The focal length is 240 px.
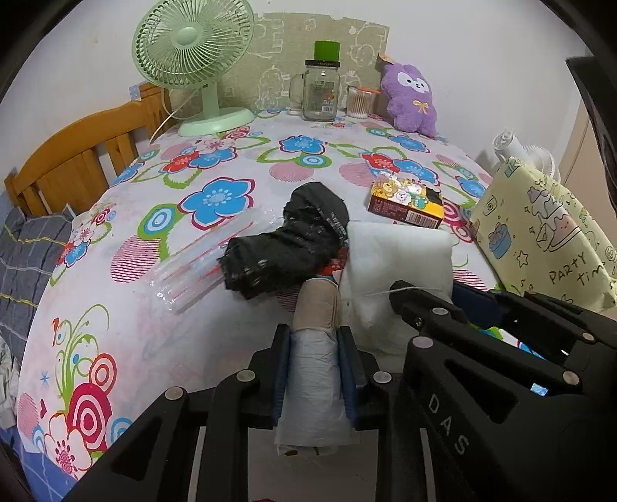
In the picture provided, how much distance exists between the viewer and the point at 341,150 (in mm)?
319

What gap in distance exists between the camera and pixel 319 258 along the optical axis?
0.146 meters

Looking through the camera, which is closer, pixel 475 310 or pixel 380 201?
pixel 475 310

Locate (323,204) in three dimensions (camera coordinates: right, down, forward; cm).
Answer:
(0.8, -4.4, 15.5)

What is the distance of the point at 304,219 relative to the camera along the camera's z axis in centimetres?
15.5

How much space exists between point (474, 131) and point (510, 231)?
0.726 m

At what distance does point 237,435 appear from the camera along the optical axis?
51 millimetres

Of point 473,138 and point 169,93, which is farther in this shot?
point 473,138

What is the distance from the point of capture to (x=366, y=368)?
81 mm

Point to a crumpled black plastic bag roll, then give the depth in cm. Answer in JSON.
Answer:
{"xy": [285, 246], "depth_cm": 14.1}

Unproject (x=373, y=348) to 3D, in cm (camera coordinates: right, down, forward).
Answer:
(3.7, 4.6, 13.3)

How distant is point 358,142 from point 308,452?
411 millimetres

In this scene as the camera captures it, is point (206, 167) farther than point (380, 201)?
Yes

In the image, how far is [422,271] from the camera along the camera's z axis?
4.86 inches

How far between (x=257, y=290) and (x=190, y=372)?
0.066 meters

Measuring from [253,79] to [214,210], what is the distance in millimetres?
472

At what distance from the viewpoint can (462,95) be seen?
0.476 m

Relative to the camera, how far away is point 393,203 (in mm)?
205

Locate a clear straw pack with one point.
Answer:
(200,266)
